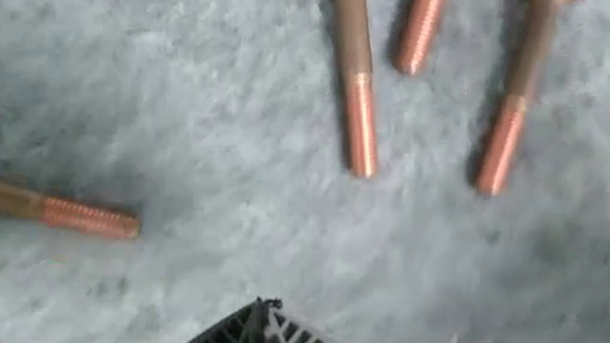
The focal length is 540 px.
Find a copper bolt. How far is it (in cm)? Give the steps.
Pixel: (425, 16)
Endpoints: (411, 5), (442, 15)
Span in the image = √((442 − 411)² + (15 − 5)²) = 33 px
True span ≈ 1.0 cm
Distance = focal length × true span / span in the image = 540 × 1.0 / 33 = 16.4 cm
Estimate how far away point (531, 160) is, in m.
0.183
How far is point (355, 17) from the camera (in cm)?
16.9
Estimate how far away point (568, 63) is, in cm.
18.3
